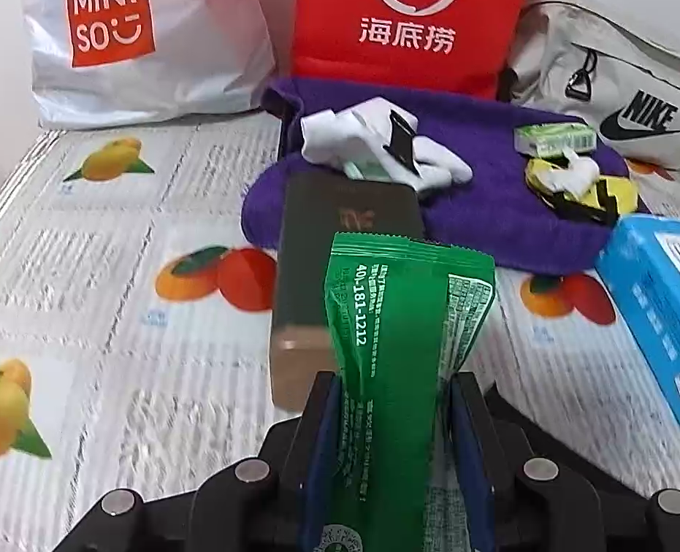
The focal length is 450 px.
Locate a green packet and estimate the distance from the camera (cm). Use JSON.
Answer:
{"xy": [401, 391], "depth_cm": 10.9}

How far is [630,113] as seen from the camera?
43.3 centimetres

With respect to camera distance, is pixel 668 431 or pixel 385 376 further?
pixel 668 431

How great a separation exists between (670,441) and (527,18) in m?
0.471

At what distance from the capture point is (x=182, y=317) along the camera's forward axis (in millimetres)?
258

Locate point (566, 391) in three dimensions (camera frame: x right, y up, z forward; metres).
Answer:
(0.138, -0.072, 0.246)

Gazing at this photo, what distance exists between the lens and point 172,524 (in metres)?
0.070

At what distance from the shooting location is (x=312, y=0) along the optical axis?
0.378 metres

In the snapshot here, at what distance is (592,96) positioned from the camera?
1.414 feet

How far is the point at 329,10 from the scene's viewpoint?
38.6 cm

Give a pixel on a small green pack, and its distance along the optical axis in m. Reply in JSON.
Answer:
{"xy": [555, 139], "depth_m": 0.386}

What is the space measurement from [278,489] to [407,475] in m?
0.042

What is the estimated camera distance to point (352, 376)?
11.3 cm

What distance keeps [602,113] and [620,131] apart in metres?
0.036

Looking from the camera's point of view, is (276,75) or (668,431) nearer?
(668,431)

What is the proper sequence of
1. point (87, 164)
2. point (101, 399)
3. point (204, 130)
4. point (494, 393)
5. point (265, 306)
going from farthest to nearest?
1. point (204, 130)
2. point (87, 164)
3. point (265, 306)
4. point (494, 393)
5. point (101, 399)

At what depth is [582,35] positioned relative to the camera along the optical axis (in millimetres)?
403

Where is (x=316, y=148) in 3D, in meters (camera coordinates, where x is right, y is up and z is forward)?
(-0.017, 0.088, 0.302)

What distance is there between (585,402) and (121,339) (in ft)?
0.928
